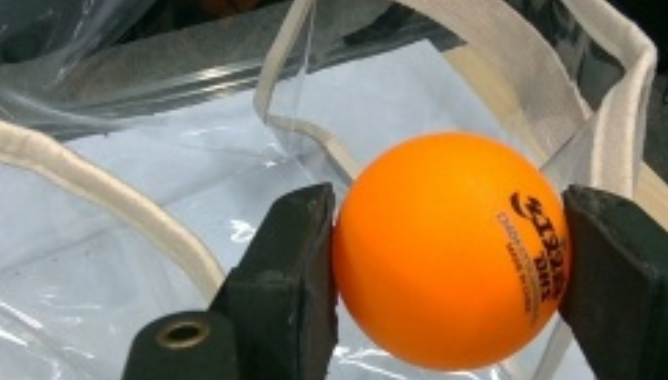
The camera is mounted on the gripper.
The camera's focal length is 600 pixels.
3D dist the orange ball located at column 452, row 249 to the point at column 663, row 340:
2.7 cm
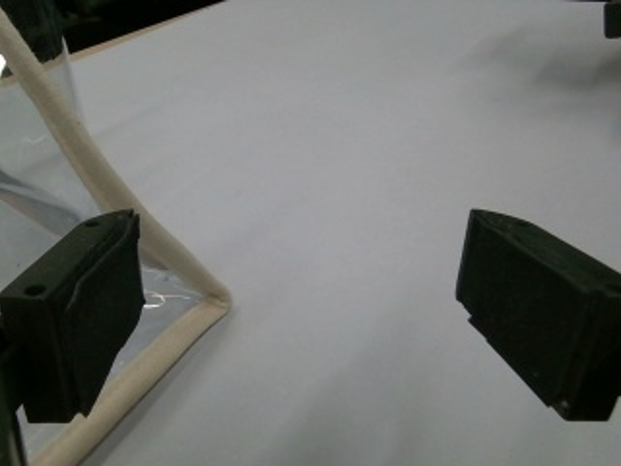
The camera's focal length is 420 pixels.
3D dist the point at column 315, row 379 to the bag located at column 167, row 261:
6.8 cm
